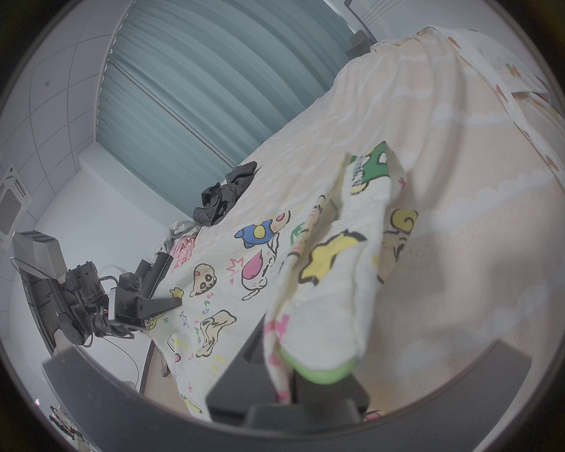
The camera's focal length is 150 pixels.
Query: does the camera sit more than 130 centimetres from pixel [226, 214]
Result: no
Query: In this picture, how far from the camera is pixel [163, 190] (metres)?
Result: 2.145
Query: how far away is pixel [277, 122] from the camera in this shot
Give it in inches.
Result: 48.7
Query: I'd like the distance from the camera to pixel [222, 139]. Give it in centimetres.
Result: 144.0
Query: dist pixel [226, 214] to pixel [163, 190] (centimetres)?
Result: 247.2
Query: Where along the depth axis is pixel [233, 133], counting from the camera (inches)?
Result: 54.1
